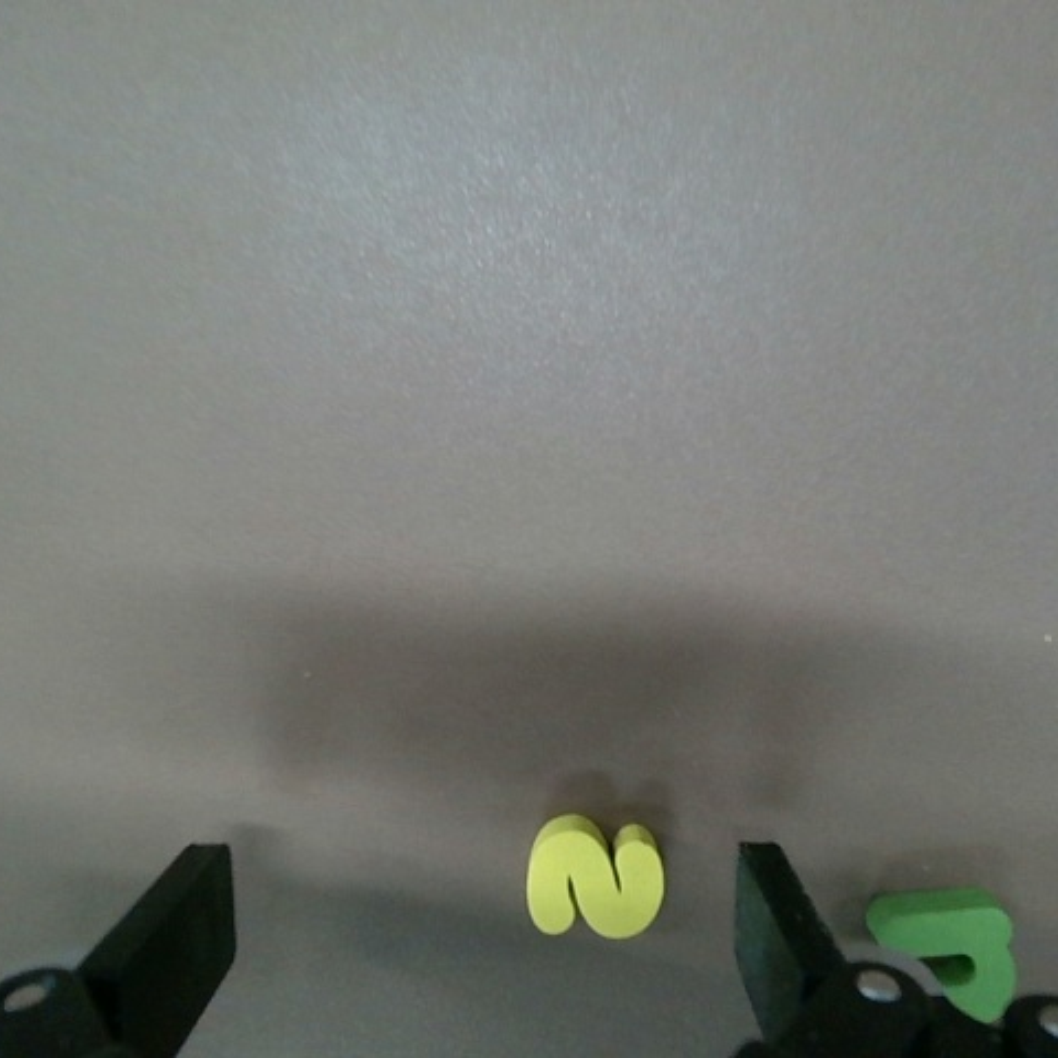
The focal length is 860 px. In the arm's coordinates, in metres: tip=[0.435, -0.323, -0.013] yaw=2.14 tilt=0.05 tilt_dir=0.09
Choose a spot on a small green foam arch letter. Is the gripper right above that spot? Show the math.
Small green foam arch letter: at (946, 951)
Spot straight below the gripper: (486, 861)
Error right in the image ≈ 0.085 m
Error up in the image ≈ -0.014 m
Image right, in the arm's axes = (cos(yaw), sin(yaw)) = (cos(2.14), sin(2.14)) = (-0.539, 0.842)
Image up, in the arm's axes = (-sin(yaw), cos(yaw)) = (-0.842, -0.539)
Move = error right * image right + error up * image up = 0.085 * (-0.539, 0.842) + (-0.014) * (-0.842, -0.539) = (-0.034, 0.079) m
Goal = tip + move = (0.435, -0.323) + (-0.034, 0.079) = (0.401, -0.244) m
Distance to move = sqrt((-0.034)^2 + 0.079^2) = 0.086 m
Lined up (within 0.02 m)? 0.086 >= 0.02, so no
